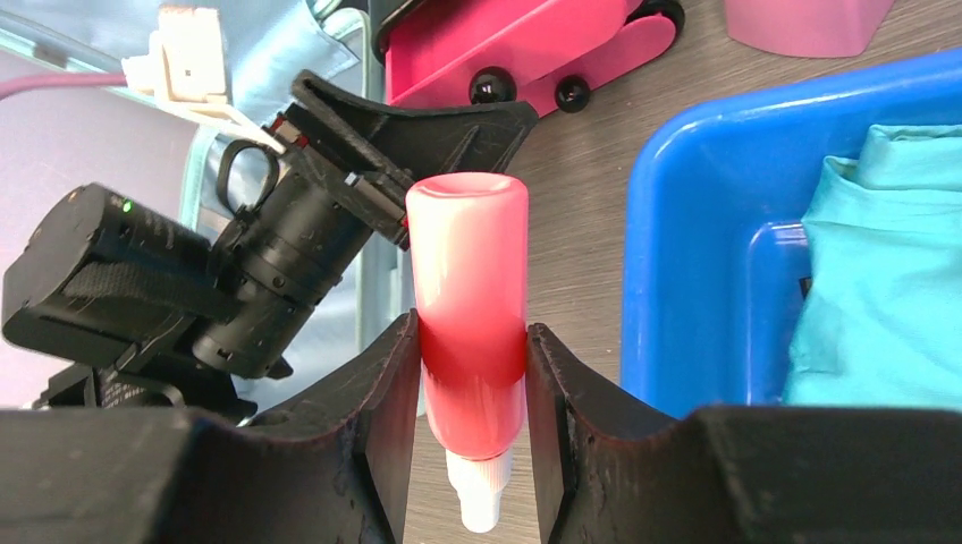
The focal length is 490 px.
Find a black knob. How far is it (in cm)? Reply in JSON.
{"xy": [492, 90], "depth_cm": 31.0}
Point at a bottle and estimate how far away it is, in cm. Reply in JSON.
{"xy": [465, 206], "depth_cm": 11.6}
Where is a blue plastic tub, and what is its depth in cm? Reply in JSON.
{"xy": [730, 161], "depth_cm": 27.0}
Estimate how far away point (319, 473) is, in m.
0.054
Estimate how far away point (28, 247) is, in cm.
20.5
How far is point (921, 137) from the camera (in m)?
0.215
